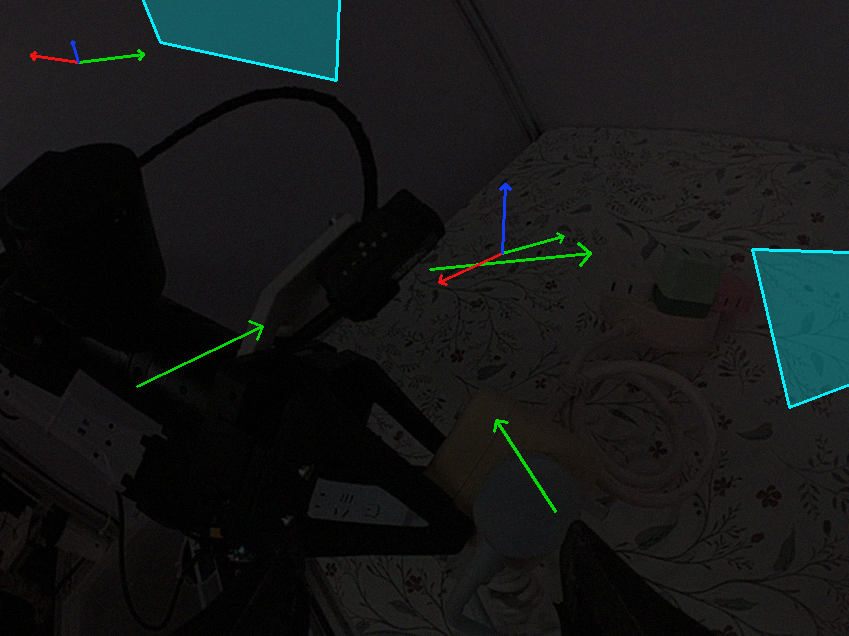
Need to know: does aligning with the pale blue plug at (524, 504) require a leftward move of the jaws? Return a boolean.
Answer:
false
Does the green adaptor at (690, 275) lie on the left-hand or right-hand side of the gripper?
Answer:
right
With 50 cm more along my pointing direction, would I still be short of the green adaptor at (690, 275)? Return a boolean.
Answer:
false
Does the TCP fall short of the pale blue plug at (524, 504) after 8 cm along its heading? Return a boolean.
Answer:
false
